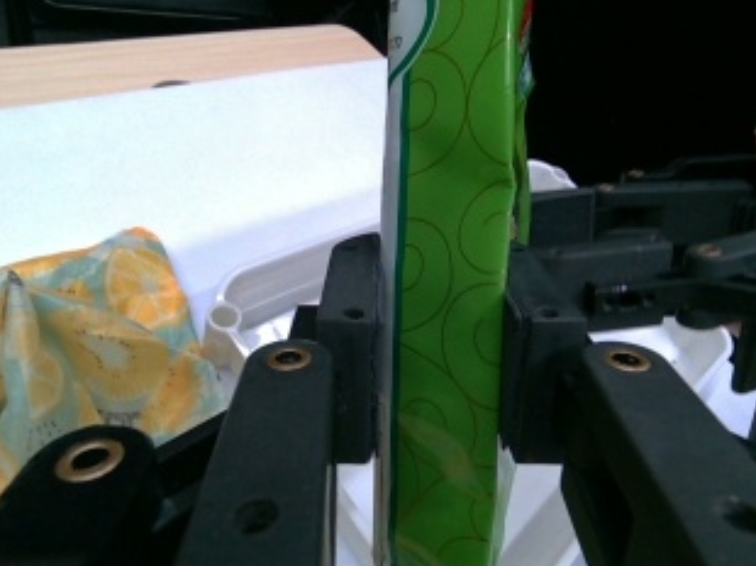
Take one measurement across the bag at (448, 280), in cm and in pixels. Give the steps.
Real size ≈ 2.0 cm
Edge pixels: (385, 279), (506, 281)
Apparent size = √((506 − 385)² + (281 − 279)²) = 121 px
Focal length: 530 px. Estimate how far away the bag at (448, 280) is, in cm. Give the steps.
Distance = focal length × real size ÷ apparent size = 530 × 2.0 ÷ 121 = 8.8 cm
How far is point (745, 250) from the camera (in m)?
0.128
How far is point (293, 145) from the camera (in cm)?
41.1
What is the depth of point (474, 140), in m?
0.082
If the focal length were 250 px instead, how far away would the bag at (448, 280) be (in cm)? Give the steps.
Distance = focal length × real size ÷ apparent size = 250 × 2.0 ÷ 121 = 4.1 cm
